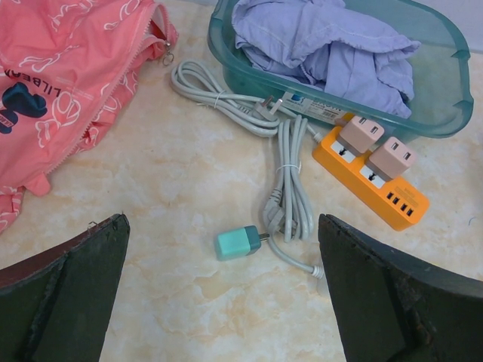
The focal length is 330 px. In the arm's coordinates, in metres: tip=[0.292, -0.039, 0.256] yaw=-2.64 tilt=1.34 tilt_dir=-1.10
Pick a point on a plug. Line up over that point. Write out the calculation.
Plug: at (238, 243)
Going straight down, the gripper lands at: (195, 296)
Offset right in the picture ≈ 0.041 m
Offset up in the picture ≈ 0.050 m
Picture right, in the arm's axes = (cos(yaw), sin(yaw)) = (cos(-2.64), sin(-2.64)) = (-0.877, -0.481)
Picture up, in the arm's axes = (-sin(yaw), cos(yaw)) = (0.481, -0.877)
Move = offset right × picture right + offset up × picture up = 0.041 × (-0.877, -0.481) + 0.050 × (0.481, -0.877) = (-0.012, -0.064) m
Goal = tip + move = (0.292, -0.039) + (-0.012, -0.064) = (0.280, -0.103) m
Length of the move = √((-0.012)² + (-0.064)²) = 0.065 m
Lined up before the move (within 0.02 m)? 0.065 ≥ 0.02, so no
